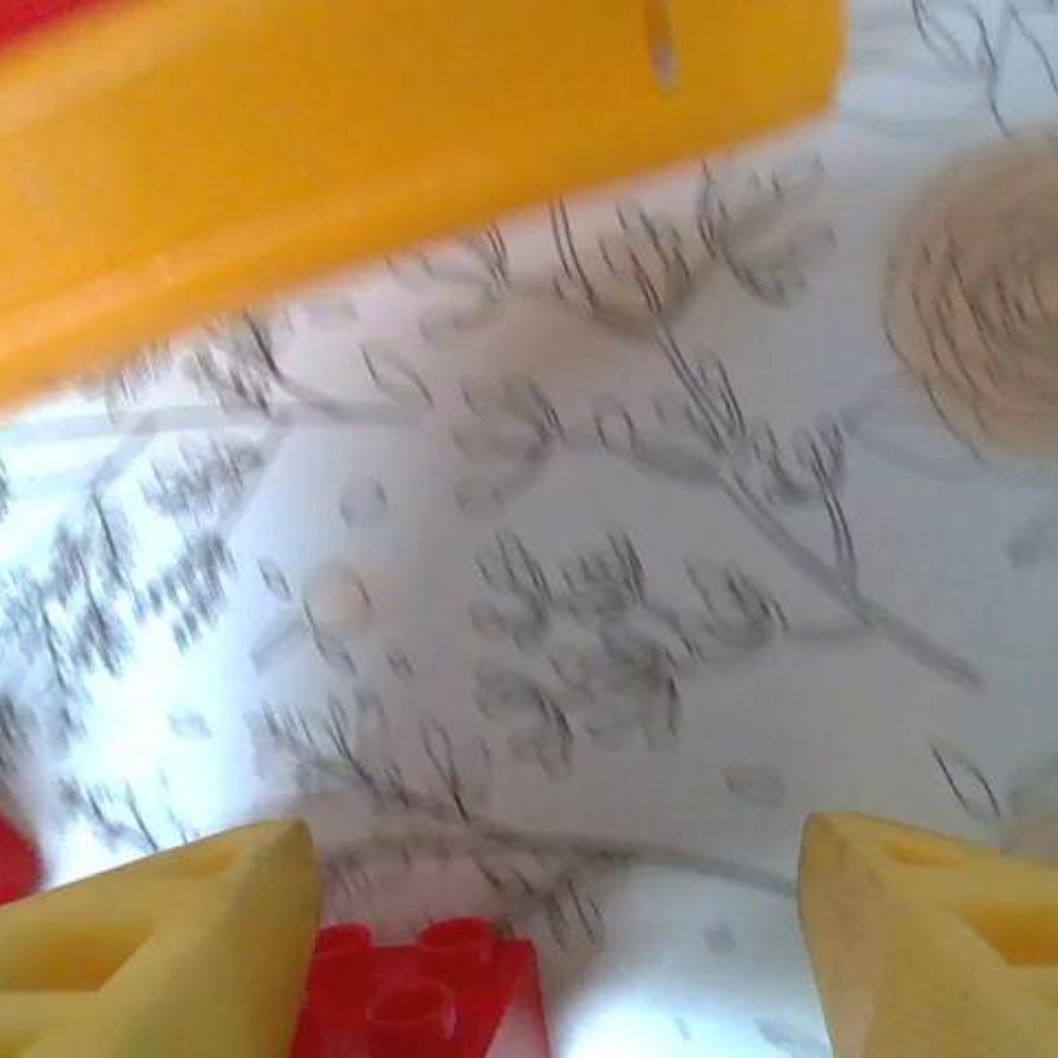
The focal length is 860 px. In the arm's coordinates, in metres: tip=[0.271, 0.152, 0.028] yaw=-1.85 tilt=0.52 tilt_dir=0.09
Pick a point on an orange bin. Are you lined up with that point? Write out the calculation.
Orange bin: pixel (278, 177)
Spot straight below the gripper: (584, 814)
Gap right in the image ≈ -0.021 m
Gap up in the image ≈ 0.068 m
Image right, in the arm's axes = (cos(yaw), sin(yaw)) = (cos(-1.85), sin(-1.85)) = (-0.276, -0.961)
Image up, in the arm's axes = (-sin(yaw), cos(yaw)) = (0.961, -0.276)
Move = gap right × image right + gap up × image up = -0.021 × (-0.276, -0.961) + 0.068 × (0.961, -0.276) = (0.071, 0.001) m
Target = tip + move = (0.271, 0.152) + (0.071, 0.001) = (0.342, 0.153) m
Distance to move = √(0.071² + 0.001²) = 0.071 m
Lined up (within 0.02 m)? 0.071 ≥ 0.02, so no
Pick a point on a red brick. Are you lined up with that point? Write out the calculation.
Red brick: pixel (415, 997)
Spot straight below the gripper: (584, 814)
Gap right in the image ≈ -0.016 m
Gap up in the image ≈ -0.015 m
Image right, in the arm's axes = (cos(yaw), sin(yaw)) = (cos(-1.85), sin(-1.85)) = (-0.276, -0.961)
Image up, in the arm's axes = (-sin(yaw), cos(yaw)) = (0.961, -0.276)
Move = gap right × image right + gap up × image up = -0.016 × (-0.276, -0.961) + (-0.015) × (0.961, -0.276) = (-0.010, 0.020) m
Target = tip + move = (0.271, 0.152) + (-0.010, 0.020) = (0.261, 0.172) m
Distance to move = √((-0.010)² + 0.020²) = 0.022 m
Lined up (within 0.02 m)? 0.022 ≥ 0.02, so no
